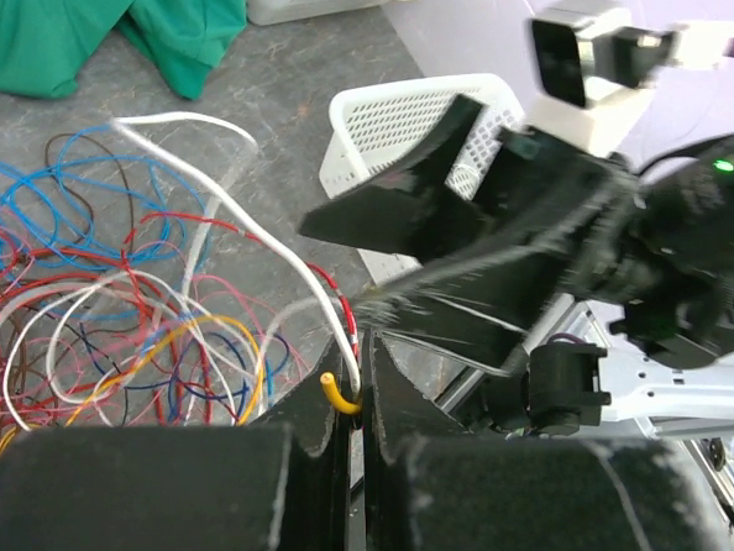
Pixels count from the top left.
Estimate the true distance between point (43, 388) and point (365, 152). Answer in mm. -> Roughly 411 mm in a straight line.
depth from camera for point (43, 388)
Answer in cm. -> The depth is 33.8 cm.
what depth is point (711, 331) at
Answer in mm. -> It's about 292 mm away.
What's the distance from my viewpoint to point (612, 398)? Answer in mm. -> Estimated at 451 mm.
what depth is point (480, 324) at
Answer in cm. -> About 21.3 cm from the camera.
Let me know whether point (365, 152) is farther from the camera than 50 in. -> No
